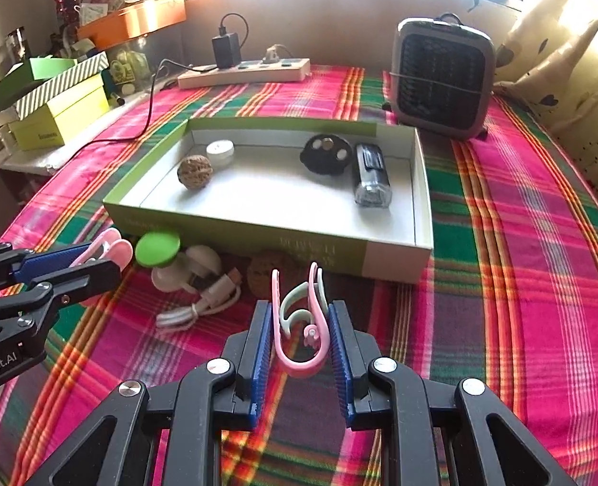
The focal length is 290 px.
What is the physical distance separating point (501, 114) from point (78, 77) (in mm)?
760

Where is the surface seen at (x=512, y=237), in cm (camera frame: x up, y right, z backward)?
(0.3, 17.3, -19.3)

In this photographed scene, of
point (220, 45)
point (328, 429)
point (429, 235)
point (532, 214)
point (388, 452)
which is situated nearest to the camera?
point (388, 452)

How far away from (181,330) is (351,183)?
0.174 metres

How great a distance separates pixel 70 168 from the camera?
329 millimetres

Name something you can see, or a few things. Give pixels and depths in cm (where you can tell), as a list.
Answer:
- coiled white cable [204,302]
- white power strip [245,73]: 45.1 cm
- small white jar [219,152]: 25.9 cm
- dark torch-like cylinder [372,176]: 21.4 cm
- small grey heater [443,78]: 24.9 cm
- walnut [268,271]

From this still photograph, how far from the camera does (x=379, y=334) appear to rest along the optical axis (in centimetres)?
15.7

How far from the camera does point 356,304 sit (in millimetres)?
171

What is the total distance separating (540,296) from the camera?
6.13 inches

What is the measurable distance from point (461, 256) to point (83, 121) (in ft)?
2.126

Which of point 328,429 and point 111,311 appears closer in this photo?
point 328,429

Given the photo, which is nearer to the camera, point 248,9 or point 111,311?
point 111,311

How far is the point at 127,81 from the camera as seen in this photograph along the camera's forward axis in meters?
0.541

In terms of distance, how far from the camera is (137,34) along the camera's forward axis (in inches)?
17.11

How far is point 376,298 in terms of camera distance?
17.2 centimetres

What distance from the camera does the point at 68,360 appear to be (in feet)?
0.480

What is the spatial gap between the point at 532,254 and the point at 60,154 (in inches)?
26.32

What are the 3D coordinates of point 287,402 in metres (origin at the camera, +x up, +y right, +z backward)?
(-0.082, -0.006, -0.135)
